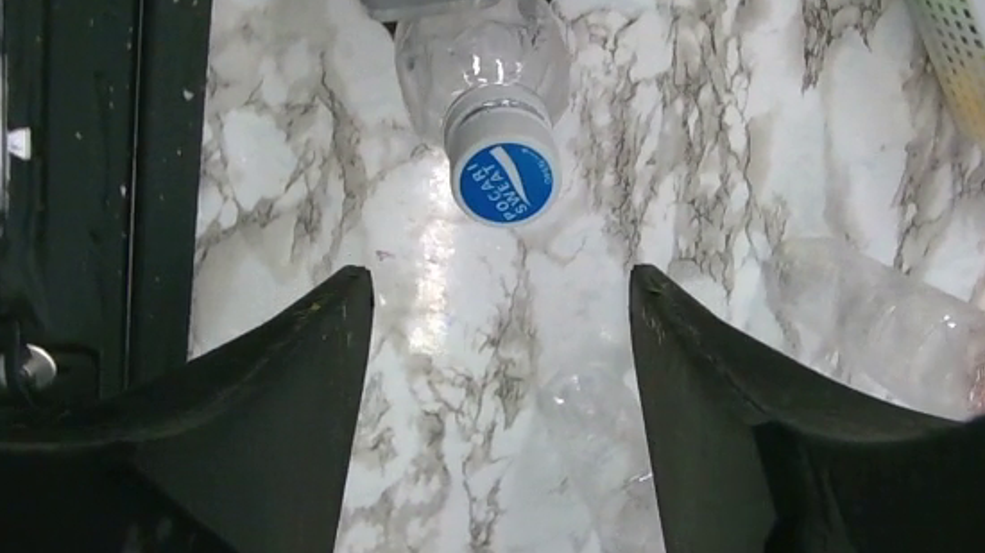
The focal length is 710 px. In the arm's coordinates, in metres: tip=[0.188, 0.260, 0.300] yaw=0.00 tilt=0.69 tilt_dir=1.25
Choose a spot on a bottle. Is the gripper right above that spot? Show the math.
Bottle: at (484, 67)
Spot straight below the gripper: (394, 119)
Gap right in the image ≈ 0.011 m
Gap up in the image ≈ 0.042 m
Image right, in the arm's axes = (cos(yaw), sin(yaw)) = (cos(0.00), sin(0.00)) = (1.000, 0.000)
Image up, in the arm's axes = (-sin(yaw), cos(yaw)) = (0.000, 1.000)
Move = gap right × image right + gap up × image up = 0.011 × (1.000, 0.000) + 0.042 × (0.000, 1.000) = (0.011, 0.042) m
Target = tip + move = (0.188, 0.260) + (0.011, 0.042) = (0.199, 0.302) m
Length of the move = √(0.011² + 0.042²) = 0.043 m
Lined up (within 0.02 m)? 0.043 ≥ 0.02, so no
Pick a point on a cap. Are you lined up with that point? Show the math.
Cap: at (500, 147)
Spot straight below the gripper: (394, 119)
Gap right in the image ≈ 0.008 m
Gap up in the image ≈ 0.023 m (measured in the arm's xy plane; from this camera angle, the point appears below the landing spot)
Image right, in the arm's axes = (cos(yaw), sin(yaw)) = (cos(0.00), sin(0.00)) = (1.000, 0.000)
Image up, in the arm's axes = (-sin(yaw), cos(yaw)) = (0.000, 1.000)
Move = gap right × image right + gap up × image up = 0.008 × (1.000, 0.000) + 0.023 × (0.000, 1.000) = (0.008, 0.023) m
Target = tip + move = (0.188, 0.260) + (0.008, 0.023) = (0.196, 0.283) m
Length of the move = √(0.008² + 0.023²) = 0.024 m
Lined up (within 0.02 m)? 0.024 ≥ 0.02, so no
